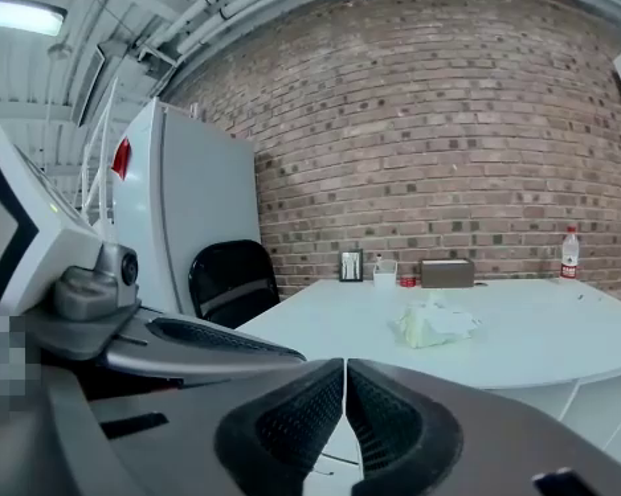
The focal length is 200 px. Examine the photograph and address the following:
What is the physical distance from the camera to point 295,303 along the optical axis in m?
0.70

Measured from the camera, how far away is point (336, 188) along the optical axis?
90.3 centimetres

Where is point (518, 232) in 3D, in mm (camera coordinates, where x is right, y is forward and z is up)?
(820, 541, 85)

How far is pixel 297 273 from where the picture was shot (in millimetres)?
1062

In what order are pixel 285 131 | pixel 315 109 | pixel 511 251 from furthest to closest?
pixel 285 131
pixel 315 109
pixel 511 251

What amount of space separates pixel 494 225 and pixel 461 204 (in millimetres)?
166

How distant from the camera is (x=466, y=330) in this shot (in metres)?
0.26

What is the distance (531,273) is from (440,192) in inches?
21.12

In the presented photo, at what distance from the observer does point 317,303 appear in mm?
680

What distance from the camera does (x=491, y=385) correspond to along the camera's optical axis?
0.18 metres

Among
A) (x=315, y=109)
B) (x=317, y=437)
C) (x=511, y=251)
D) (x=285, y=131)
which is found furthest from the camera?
(x=285, y=131)

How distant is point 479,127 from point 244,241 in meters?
1.11

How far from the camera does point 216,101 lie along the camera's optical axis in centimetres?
123.8

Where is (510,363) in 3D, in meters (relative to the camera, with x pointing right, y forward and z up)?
(0.341, 0.207, -0.200)

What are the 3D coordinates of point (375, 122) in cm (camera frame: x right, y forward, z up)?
(26.4, 78.2, 56.3)

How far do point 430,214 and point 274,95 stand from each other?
1.05m

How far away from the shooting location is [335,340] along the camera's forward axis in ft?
1.39

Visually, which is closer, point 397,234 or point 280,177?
point 397,234

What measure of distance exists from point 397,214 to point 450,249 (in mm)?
268

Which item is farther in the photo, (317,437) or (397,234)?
(397,234)

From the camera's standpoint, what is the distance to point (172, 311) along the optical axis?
624 millimetres

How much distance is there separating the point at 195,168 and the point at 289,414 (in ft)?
2.88

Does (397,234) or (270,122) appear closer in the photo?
(397,234)
